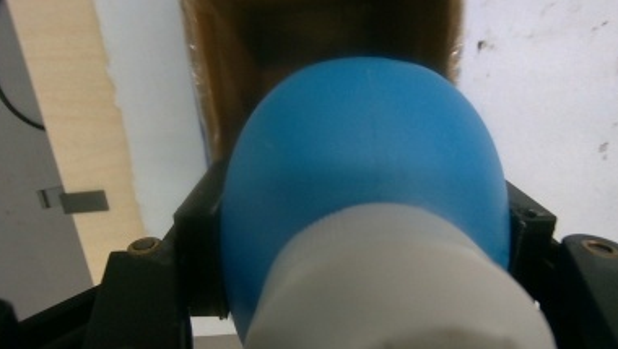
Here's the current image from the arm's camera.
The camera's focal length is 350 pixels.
Is it the spot at pixel <161, 99> or the spot at pixel <108, 234> that's farther from the camera?
Answer:
spot at pixel <108, 234>
Range to the spot at pixel <15, 241> in centimeters? Leave out the unit.
Answer:
111
Tell me how far into the scene the spot at pixel <186, 56> sits, measured from the camera. (in centimeters) Leave out the unit.
Answer:
29
Measure the spot at pixel <15, 241> to the spot at pixel <108, 234>, straight line. (in centimeters) Leave out the unit.
Answer:
105
Length of the straight line joining the spot at pixel <430, 12> and the spot at pixel <163, 101> in centimeters? Leave out the unit.
Answer:
24
Seen from the camera, which is farther off, the spot at pixel <69, 17> or the spot at pixel <430, 12>?
Answer:
spot at pixel <69, 17>
Estimate the camera's range to the spot at pixel <163, 101>. (in centimeters) Leave out the unit.
Answer:
31
